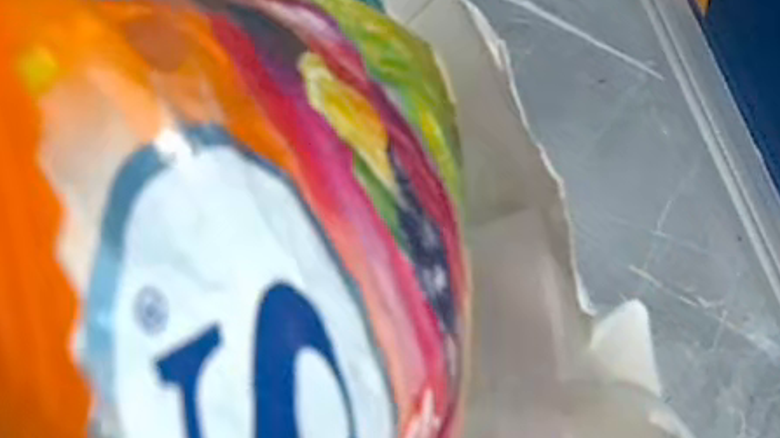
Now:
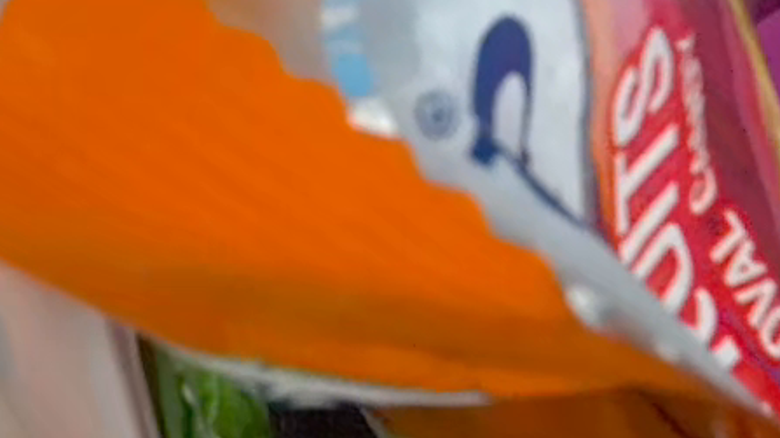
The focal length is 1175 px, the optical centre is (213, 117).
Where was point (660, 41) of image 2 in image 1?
moved
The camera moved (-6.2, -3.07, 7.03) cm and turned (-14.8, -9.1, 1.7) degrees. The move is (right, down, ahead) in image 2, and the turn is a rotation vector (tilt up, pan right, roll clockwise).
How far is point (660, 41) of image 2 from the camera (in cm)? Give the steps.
Match in image 1: it moved, so can't triangulate
Depth by eye ≈ 10.1 cm
